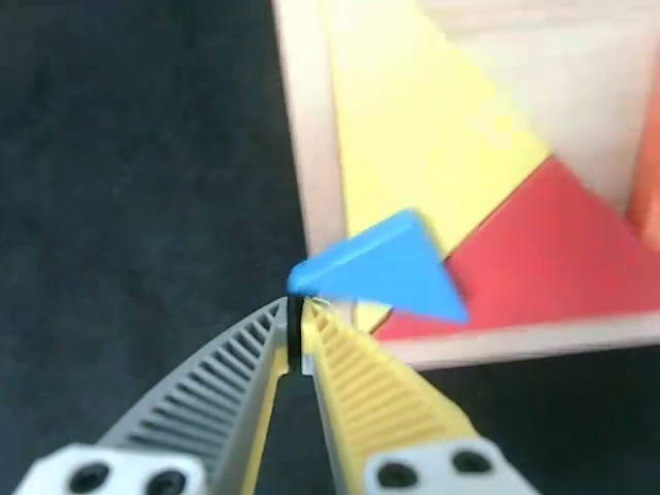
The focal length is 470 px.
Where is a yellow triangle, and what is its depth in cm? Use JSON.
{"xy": [434, 141], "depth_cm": 11.1}
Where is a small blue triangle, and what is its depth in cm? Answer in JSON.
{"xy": [388, 265], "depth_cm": 12.2}
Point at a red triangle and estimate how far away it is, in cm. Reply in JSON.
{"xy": [555, 257], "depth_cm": 12.3}
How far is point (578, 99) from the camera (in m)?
0.111
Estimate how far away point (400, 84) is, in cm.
10.6
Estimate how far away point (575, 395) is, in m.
0.153
